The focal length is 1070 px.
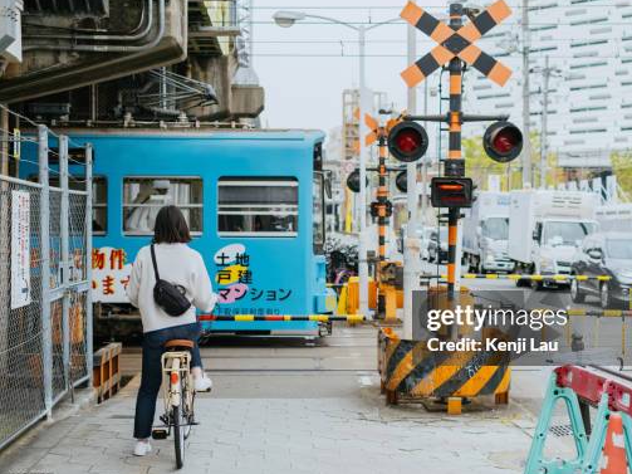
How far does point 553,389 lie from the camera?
271 inches

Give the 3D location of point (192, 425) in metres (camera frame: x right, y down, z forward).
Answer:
(-0.96, 1.48, 8.43)

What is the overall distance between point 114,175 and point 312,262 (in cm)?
314

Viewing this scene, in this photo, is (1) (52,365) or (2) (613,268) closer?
(1) (52,365)

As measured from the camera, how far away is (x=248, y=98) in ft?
91.9

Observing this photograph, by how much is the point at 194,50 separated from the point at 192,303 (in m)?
17.0

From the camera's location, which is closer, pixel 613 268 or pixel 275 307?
pixel 275 307

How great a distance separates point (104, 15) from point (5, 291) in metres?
3.29

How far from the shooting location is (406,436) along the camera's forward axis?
888 centimetres

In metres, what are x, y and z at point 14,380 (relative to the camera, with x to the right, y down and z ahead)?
(-2.46, 1.17, 8.82)

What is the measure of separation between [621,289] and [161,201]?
1041 cm

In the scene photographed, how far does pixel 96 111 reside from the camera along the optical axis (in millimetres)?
19933

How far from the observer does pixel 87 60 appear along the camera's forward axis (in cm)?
1326

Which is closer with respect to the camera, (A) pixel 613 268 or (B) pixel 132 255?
(B) pixel 132 255

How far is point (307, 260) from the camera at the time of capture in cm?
1584

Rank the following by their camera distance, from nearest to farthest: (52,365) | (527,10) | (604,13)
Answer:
(52,365)
(527,10)
(604,13)

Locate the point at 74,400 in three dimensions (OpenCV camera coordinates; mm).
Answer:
(-2238, 1516, 10013)

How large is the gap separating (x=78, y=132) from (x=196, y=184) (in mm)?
1855

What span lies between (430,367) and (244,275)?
20.1ft

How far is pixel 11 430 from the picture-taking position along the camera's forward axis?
824 centimetres

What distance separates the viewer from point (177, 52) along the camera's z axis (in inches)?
560

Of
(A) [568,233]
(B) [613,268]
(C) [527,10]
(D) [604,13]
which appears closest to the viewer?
(B) [613,268]

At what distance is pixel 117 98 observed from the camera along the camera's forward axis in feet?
66.3
